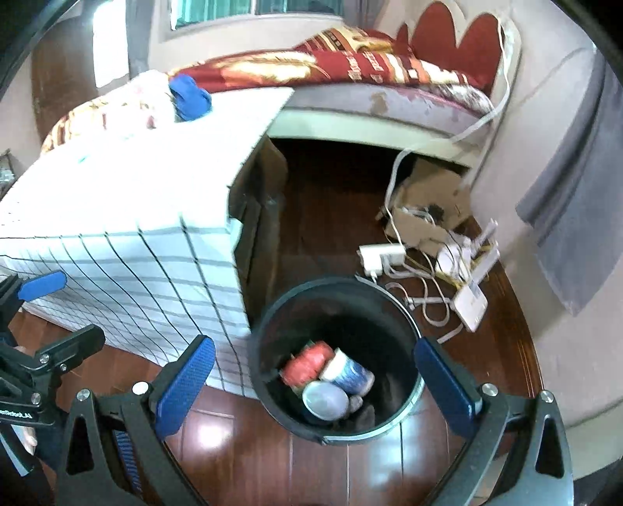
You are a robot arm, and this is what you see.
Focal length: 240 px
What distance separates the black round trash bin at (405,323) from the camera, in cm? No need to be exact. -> Maybe 33 centimetres.
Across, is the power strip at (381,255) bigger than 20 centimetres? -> Nope.
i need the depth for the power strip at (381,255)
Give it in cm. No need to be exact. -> Estimated at 66 centimetres.
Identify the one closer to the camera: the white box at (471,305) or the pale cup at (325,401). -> I'd say the pale cup.
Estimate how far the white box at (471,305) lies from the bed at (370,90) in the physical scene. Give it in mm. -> About 687 millimetres.
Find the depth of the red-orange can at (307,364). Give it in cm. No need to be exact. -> Roughly 41 centimetres.
